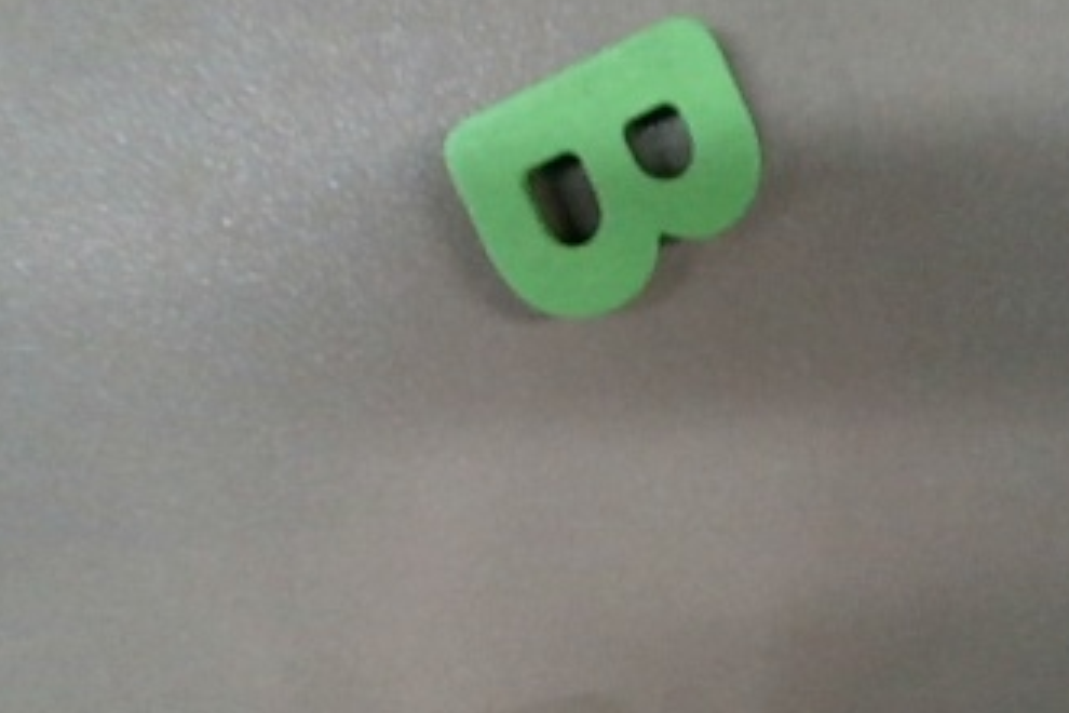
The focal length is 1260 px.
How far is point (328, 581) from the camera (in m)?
0.150
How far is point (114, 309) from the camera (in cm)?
14.5
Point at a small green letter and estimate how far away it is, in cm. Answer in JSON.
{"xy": [623, 153], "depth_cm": 13.2}
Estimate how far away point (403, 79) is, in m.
0.139
